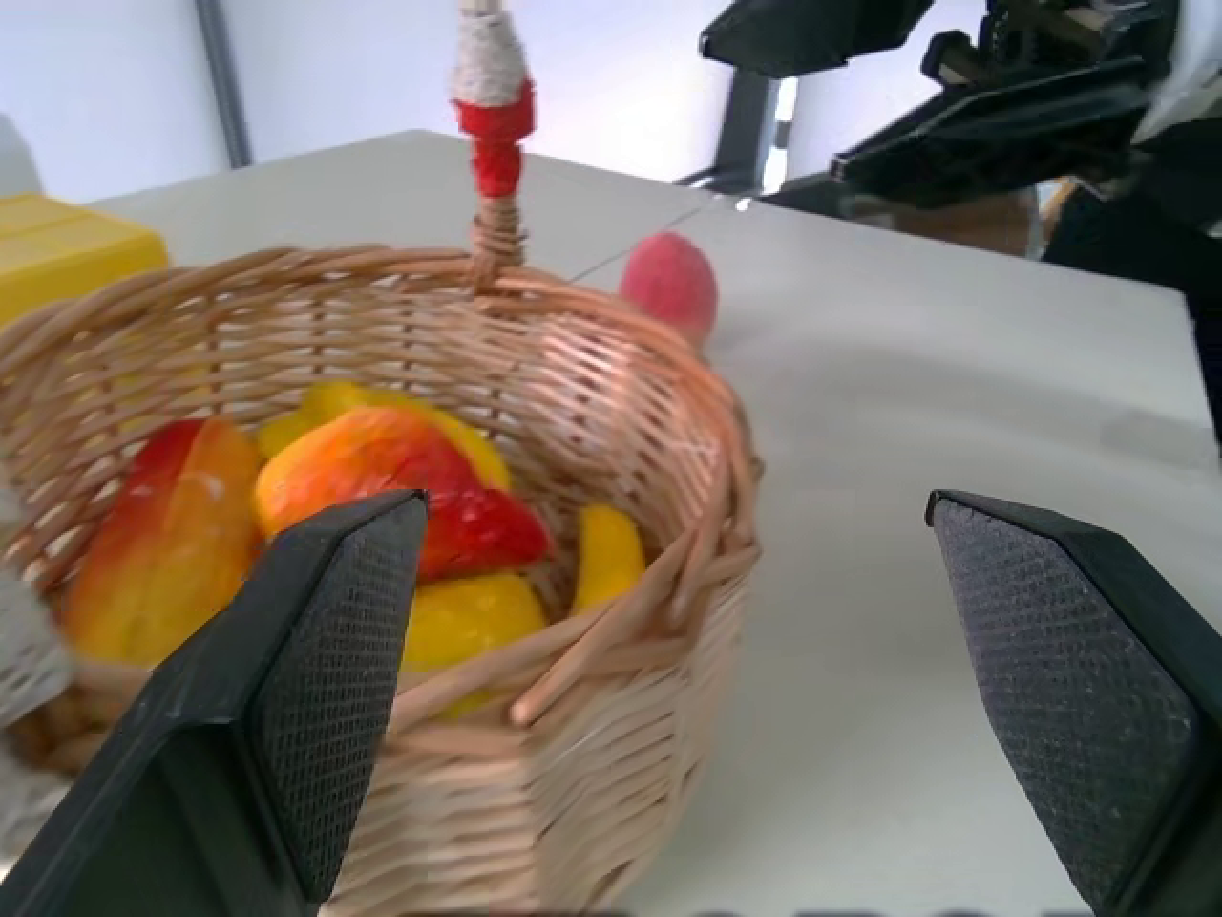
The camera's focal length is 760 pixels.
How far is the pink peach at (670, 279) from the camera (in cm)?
43.5
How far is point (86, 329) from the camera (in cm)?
20.2
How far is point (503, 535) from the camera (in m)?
0.204
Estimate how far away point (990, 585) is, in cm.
8.9
